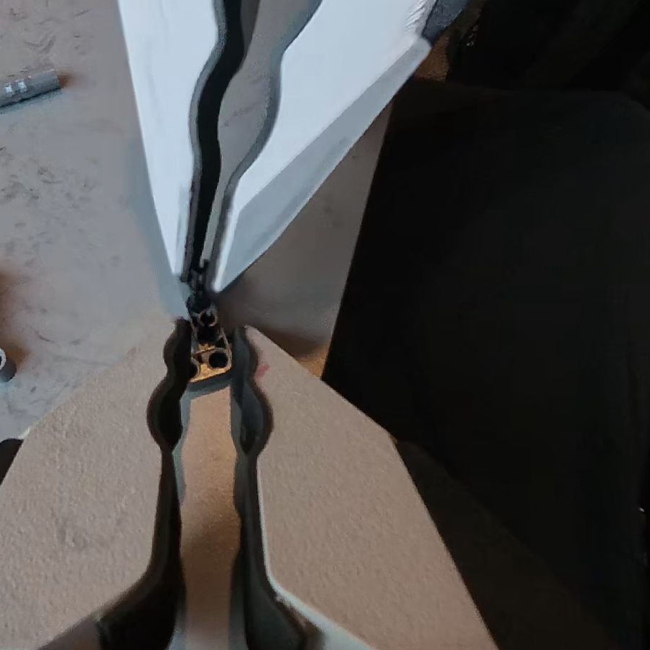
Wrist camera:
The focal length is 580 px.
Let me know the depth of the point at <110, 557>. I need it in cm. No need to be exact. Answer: 7
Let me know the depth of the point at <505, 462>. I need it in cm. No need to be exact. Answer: 25
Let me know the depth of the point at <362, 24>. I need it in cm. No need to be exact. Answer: 11
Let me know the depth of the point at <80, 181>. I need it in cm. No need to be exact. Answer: 16
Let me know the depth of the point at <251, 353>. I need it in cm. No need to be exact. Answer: 12
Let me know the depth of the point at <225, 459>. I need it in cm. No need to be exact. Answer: 14
